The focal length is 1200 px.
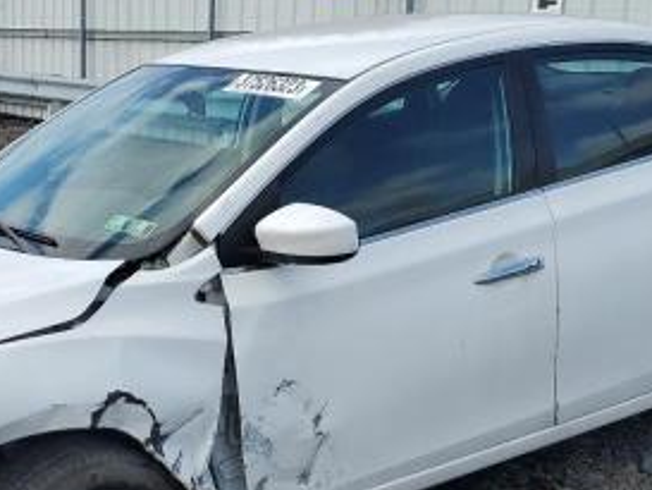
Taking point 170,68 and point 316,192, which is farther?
point 170,68

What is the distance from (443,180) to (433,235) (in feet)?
0.72

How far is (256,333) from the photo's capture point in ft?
11.1

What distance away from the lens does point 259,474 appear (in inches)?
135

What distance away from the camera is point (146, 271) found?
334 centimetres

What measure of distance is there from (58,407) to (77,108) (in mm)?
1848

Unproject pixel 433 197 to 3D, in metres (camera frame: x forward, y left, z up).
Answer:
(3.86, -0.33, 0.15)

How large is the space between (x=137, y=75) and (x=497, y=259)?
1599mm

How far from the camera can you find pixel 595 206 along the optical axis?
4.18 metres

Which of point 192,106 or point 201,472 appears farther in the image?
point 192,106

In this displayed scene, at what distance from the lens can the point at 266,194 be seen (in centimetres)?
350

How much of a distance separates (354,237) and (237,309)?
381 mm

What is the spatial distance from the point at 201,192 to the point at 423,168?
750mm

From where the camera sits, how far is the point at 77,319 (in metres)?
3.15

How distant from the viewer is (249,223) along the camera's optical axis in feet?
11.3

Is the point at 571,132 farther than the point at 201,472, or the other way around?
the point at 571,132

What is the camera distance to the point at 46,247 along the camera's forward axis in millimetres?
3560

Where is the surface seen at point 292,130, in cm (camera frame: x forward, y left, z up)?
(365, 10, 34)

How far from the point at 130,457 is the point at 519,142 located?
5.72 ft

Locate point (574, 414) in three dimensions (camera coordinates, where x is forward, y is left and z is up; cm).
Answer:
(424, -85, -59)

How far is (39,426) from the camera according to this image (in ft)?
9.86
